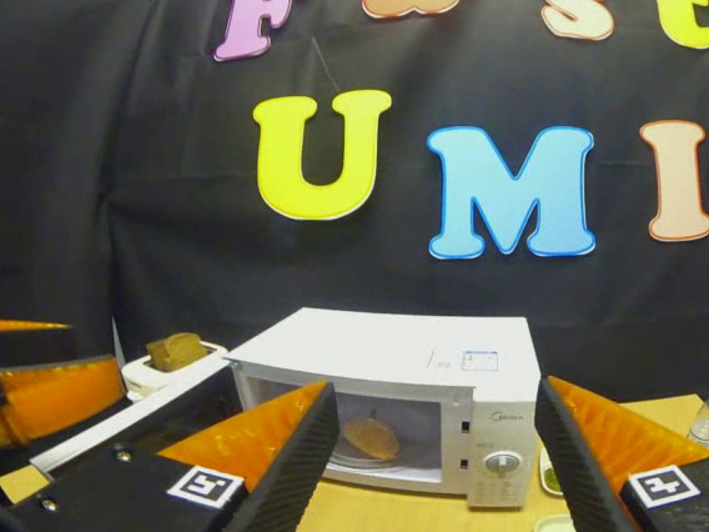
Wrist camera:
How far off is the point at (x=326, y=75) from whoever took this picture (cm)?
81.2

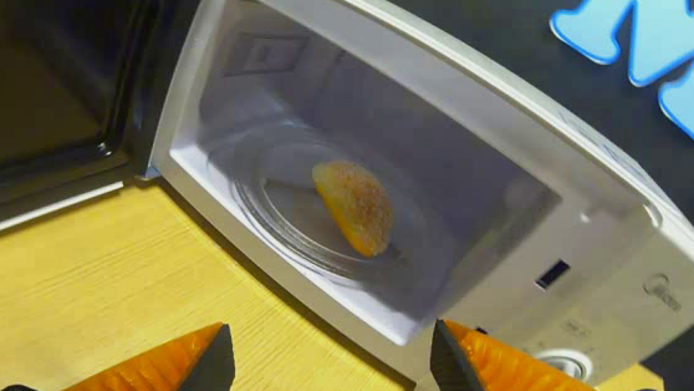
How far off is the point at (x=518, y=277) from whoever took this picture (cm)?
21.6

